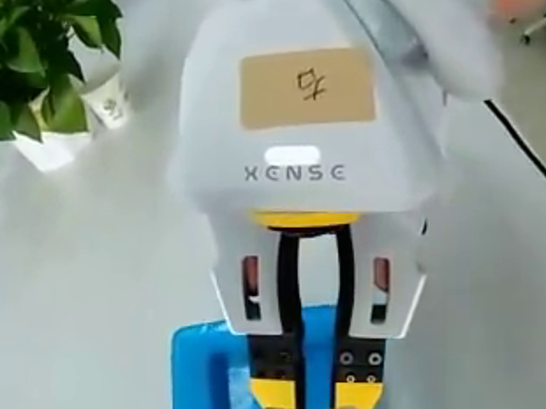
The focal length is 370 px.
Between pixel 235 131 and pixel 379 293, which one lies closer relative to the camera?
pixel 235 131

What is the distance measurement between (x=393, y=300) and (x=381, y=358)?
0.03 meters

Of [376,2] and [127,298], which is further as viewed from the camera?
[127,298]

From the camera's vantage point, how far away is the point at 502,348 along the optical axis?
22.8 centimetres

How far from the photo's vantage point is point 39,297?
0.37 meters

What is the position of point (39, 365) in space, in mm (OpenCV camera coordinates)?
(-257, 163, 316)

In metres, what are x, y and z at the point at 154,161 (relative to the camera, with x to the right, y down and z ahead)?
(-0.153, -0.057, 0.460)

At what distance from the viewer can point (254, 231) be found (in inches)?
5.68

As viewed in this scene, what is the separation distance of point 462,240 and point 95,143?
518 mm

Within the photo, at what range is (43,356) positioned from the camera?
0.32 m

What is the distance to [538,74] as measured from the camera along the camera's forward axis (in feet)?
4.86

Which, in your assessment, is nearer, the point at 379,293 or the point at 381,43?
the point at 381,43

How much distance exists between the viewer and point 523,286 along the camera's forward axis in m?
0.25

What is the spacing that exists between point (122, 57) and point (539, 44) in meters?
2.19

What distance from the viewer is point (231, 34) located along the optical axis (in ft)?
0.25

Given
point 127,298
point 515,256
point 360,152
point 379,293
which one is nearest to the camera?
point 360,152

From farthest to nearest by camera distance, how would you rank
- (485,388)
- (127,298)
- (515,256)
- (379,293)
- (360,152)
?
(127,298)
(515,256)
(485,388)
(379,293)
(360,152)

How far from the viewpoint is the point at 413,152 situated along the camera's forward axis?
69 millimetres

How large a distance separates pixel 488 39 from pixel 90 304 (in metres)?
0.40

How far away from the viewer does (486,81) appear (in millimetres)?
67

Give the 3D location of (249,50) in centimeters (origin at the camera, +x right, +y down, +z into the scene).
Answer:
(-0.5, -3.2, 7.2)

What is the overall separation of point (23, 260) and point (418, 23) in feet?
1.72

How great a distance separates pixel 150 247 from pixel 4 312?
0.783 ft
